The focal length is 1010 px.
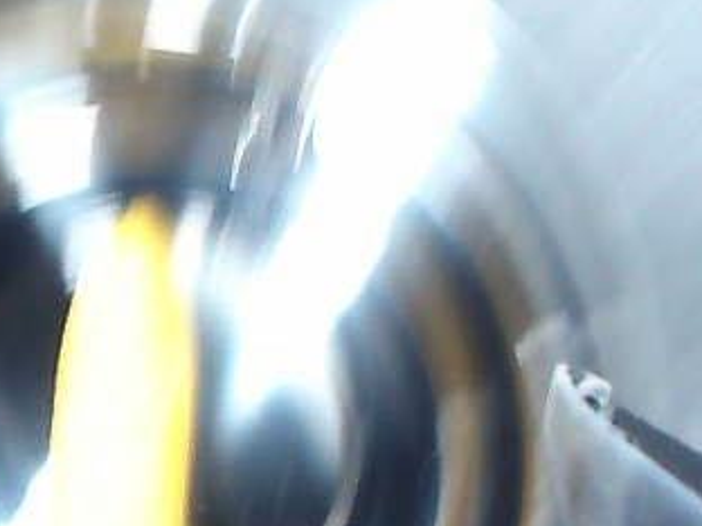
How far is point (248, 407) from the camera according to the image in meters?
0.325

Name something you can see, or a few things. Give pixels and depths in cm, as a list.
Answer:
- orange-yellow toy corn [111, 491]: 27.1 cm

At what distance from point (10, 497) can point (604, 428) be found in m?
0.231

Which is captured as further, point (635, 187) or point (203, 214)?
point (635, 187)

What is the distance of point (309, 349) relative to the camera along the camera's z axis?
1.052 ft

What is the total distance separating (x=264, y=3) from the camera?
281mm

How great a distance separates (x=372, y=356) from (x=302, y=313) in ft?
0.084

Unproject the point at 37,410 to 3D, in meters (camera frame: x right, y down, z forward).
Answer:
(-0.097, 0.046, 0.311)

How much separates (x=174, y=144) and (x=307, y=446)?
0.103 metres

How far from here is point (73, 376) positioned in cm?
28.0

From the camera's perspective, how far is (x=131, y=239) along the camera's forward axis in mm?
292

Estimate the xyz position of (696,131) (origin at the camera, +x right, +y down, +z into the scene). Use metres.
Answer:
(0.132, -0.051, 0.400)

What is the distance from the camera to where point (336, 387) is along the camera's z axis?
1.053 ft

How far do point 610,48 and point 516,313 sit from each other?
17.8 centimetres

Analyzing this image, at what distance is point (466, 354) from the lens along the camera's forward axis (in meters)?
0.280

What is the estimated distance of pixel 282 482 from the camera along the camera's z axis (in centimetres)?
31.7

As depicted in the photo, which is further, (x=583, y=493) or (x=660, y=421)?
(x=660, y=421)

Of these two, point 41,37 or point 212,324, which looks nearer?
point 41,37
